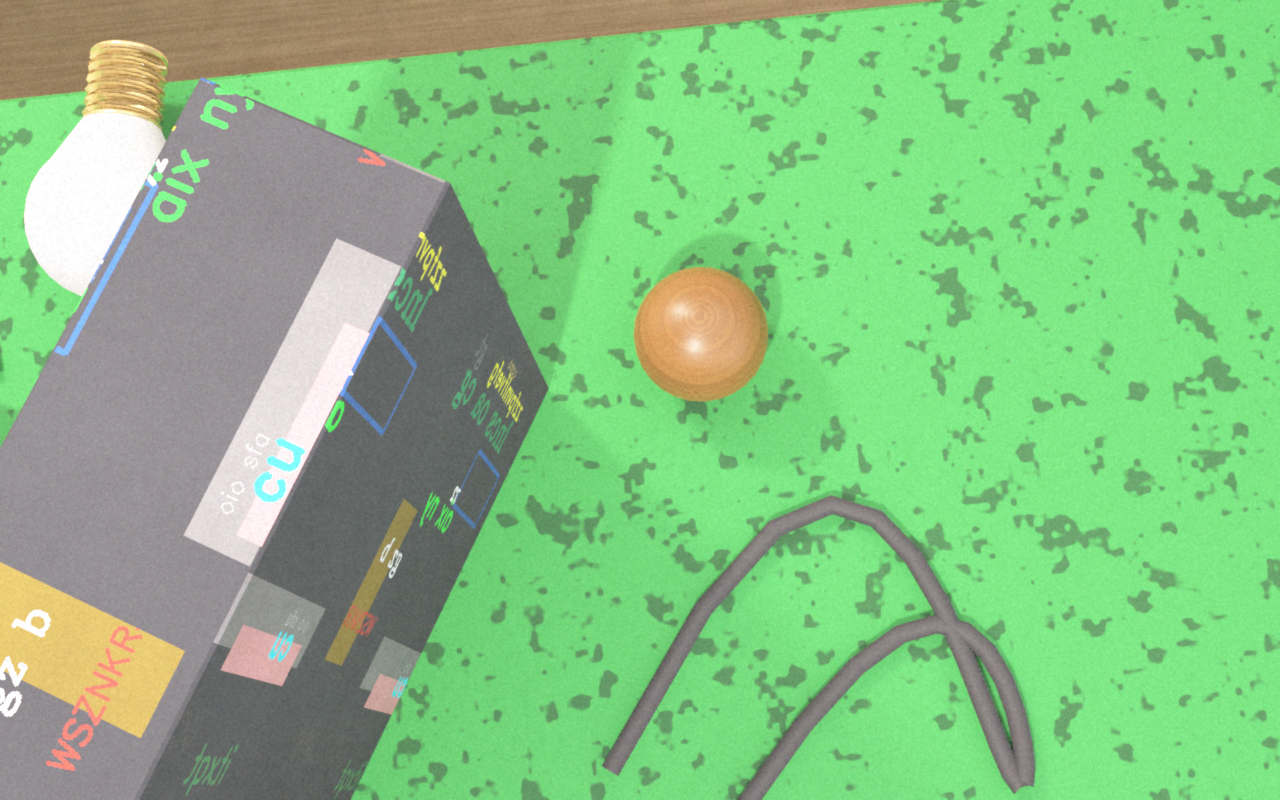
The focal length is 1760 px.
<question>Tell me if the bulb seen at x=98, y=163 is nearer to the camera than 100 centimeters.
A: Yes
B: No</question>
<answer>A</answer>
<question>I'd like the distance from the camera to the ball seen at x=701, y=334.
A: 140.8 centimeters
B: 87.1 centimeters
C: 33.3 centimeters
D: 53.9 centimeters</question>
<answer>D</answer>
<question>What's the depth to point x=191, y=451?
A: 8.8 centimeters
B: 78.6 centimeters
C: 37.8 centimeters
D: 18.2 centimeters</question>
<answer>C</answer>
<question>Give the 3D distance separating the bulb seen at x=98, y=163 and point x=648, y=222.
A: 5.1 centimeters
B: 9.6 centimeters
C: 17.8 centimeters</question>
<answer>C</answer>
